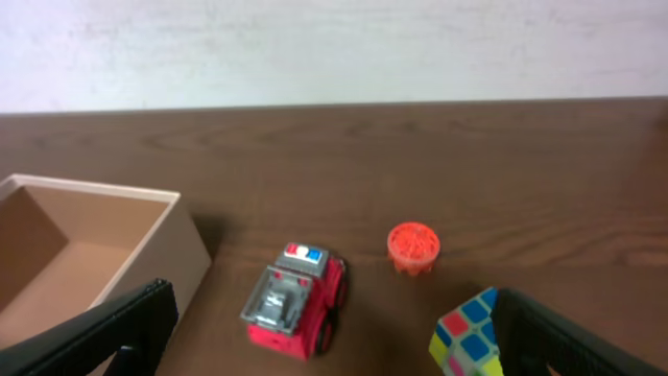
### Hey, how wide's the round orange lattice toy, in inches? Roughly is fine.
approx. 2 in

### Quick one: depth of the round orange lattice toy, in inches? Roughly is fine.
approx. 13 in

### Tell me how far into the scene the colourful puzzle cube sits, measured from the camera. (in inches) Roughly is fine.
approx. 9 in

